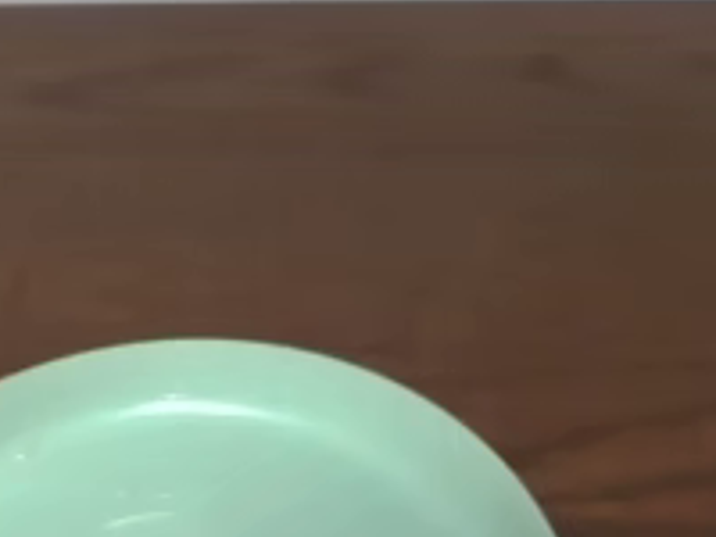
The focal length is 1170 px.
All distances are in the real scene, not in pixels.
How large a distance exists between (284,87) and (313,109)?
0.02 meters

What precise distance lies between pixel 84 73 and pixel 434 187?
189mm

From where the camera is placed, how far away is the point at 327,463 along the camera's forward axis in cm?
32.5

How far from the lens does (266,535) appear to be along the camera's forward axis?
1.020 ft

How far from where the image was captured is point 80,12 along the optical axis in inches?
23.55

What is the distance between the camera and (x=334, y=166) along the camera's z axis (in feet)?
1.56

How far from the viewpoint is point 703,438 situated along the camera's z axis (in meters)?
0.36

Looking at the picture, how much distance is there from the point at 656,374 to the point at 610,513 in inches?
2.47

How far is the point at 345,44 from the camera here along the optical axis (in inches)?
22.50

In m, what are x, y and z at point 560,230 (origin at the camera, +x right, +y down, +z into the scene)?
(0.072, -0.015, 0.445)

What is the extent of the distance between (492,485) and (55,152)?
0.26 metres

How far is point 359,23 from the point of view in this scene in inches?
23.28

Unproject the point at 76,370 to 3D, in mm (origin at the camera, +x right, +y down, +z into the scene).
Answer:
(-81, 29, 331)

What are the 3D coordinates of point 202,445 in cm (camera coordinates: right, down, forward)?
(-4.4, 4.9, 32.9)

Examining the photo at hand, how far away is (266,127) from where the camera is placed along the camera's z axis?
50.4cm

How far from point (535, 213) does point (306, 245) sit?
0.290 feet

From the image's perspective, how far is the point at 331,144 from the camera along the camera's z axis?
0.49 metres
